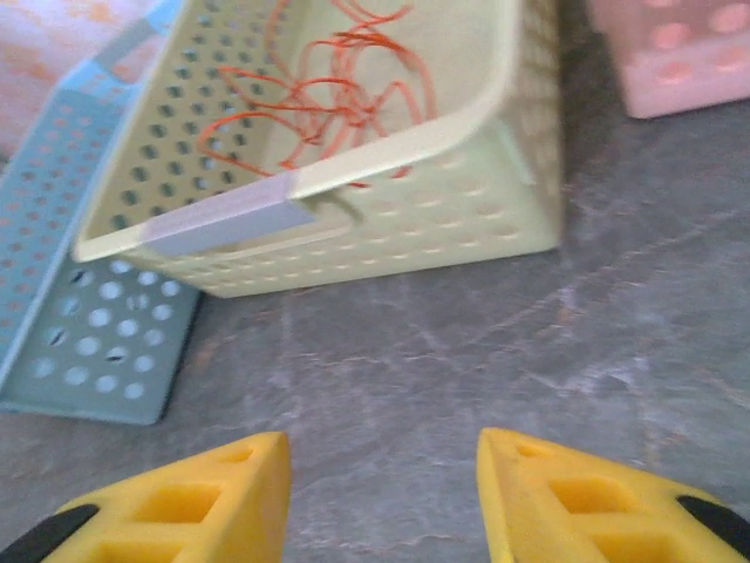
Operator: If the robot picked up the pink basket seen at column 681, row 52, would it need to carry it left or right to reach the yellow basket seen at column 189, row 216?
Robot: left
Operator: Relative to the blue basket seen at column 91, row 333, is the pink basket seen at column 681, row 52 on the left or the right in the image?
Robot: right
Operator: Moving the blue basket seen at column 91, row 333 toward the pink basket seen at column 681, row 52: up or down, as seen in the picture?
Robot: up
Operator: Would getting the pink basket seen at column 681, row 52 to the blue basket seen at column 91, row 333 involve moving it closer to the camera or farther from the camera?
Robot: farther
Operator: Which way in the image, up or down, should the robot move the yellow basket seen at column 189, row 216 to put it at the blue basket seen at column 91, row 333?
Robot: down
